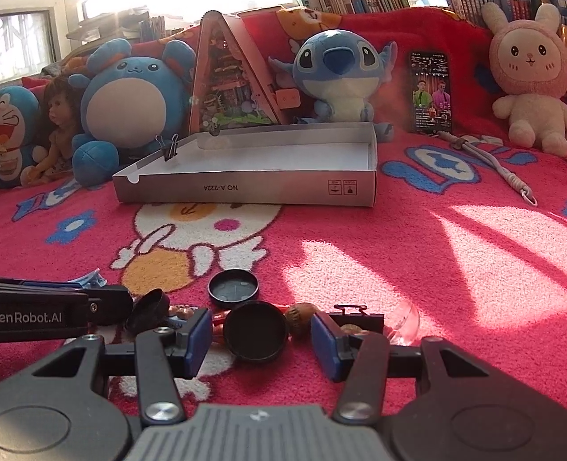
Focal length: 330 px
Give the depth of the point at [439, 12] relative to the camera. 461 mm.
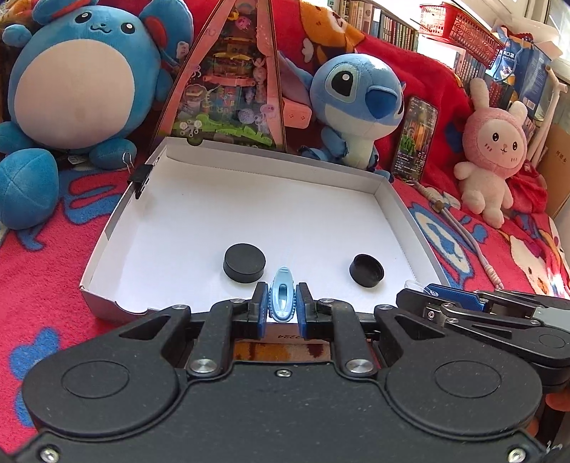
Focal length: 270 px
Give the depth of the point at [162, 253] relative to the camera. 200 mm.
